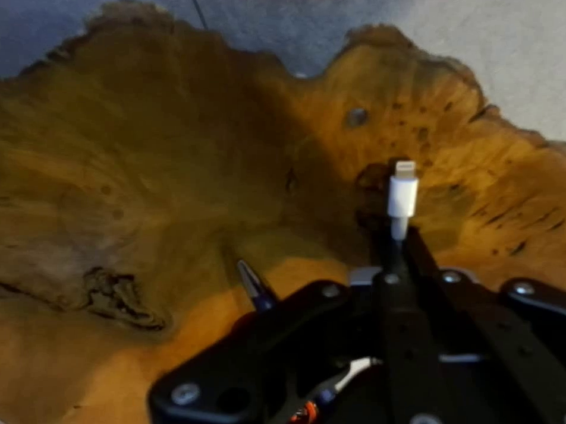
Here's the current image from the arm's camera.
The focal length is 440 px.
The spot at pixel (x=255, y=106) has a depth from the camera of 15.0 cm.
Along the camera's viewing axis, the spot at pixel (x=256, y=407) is 8.7 cm out.
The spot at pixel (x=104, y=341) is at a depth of 16.5 cm.
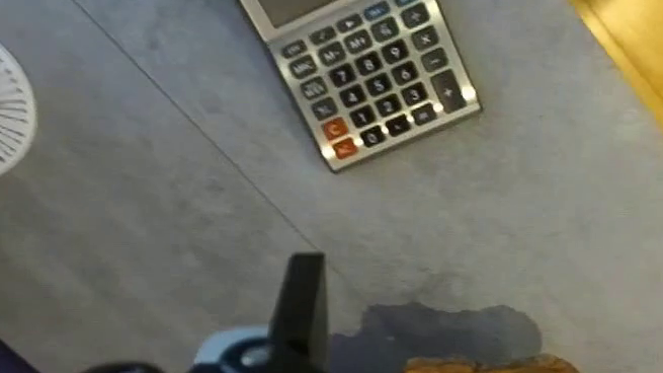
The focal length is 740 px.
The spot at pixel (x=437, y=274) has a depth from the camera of 49.8 cm.
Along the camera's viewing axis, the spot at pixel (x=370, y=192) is 48.4 cm out.
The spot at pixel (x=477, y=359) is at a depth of 51.7 cm.
